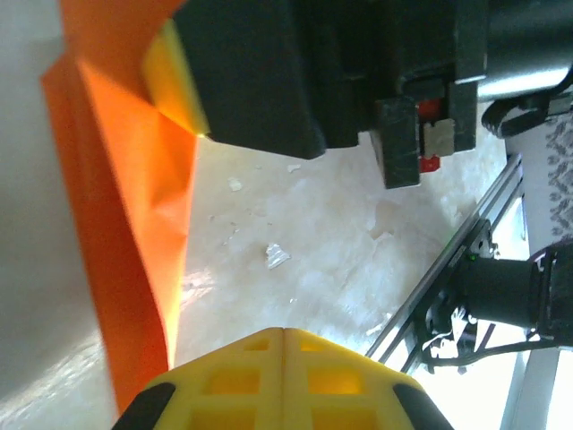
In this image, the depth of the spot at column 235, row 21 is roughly 9.2 centimetres.
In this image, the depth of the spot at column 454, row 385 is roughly 36.0 centimetres.
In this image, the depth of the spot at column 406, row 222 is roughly 28.2 centimetres.
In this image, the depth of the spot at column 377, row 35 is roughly 8.2 centimetres.
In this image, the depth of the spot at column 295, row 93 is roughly 9.9 centimetres.
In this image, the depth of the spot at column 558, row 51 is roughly 8.8 centimetres.
